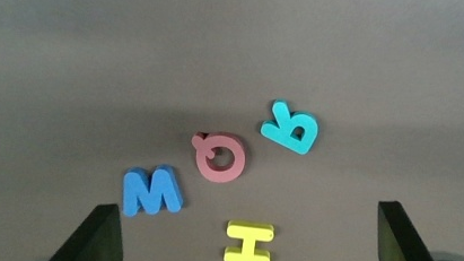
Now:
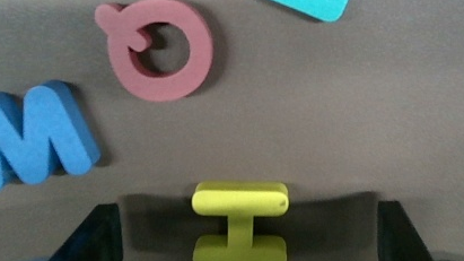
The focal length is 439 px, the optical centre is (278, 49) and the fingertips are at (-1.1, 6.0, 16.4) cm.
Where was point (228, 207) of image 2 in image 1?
[243, 234]
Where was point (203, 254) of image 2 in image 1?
[229, 256]
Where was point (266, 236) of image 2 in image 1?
[261, 250]
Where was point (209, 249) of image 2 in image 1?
[232, 253]
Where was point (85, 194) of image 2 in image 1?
[175, 221]
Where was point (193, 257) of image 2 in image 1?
[224, 257]
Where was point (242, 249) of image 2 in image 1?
[248, 255]
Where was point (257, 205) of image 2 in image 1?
[258, 234]
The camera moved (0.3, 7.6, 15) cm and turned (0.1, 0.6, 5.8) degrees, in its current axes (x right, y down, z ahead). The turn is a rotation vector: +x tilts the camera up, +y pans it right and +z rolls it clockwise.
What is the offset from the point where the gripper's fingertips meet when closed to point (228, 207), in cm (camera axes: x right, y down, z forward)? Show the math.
In image 1: (243, 234)
Lens distortion: small, but the parallax is too slight for a reliable depth
Depth by eye ≈ 14.4 cm
Right of the camera = (x - centre x) * depth / focal length = (228 - 278) * 14.4 / 439 = -1.6 cm
Down from the camera = (y - centre y) * depth / focal length = (207 - 49) * 14.4 / 439 = 5.2 cm
Offset = (right, down, depth) - fingertips = (-1.6, 5.2, 14.4) - (-1.1, 6.0, 16.4) = (-0.5, -0.8, -2.0) cm
Is that point where the fingertips would close? yes
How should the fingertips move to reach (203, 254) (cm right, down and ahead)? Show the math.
In image 1: (229, 256)
Lens distortion: small
With the camera's turn undone = (229, 256) rotated by (-0.1, -0.6, -5.8) degrees = (246, 261)
Disparity in x = 246 - 203 = 43 px
Pixels from centre = 246 - 278 = -32 px
Depth = (focal length * move right - pixels from centre * move ahead) / disparity = (439 * 0.3 - (-32) * 15) / 43 = (131.7 - (-480)) / 43 = 611.7 / 43 = 14.2 cm
Right of the camera = (x - centre x) * depth / focal length = (203 - 278) * 14.2 / 439 = -2.4 cm
Down from the camera = (y - centre y) * depth / focal length = (254 - 49) * 14.2 / 439 = 6.6 cm
Offset = (right, down, depth) - fingertips = (-2.4, 6.6, 14.2) - (-1.1, 6.0, 16.4) = (-1.3, 0.6, -2.2) cm
Is that point where the fingertips would close? yes
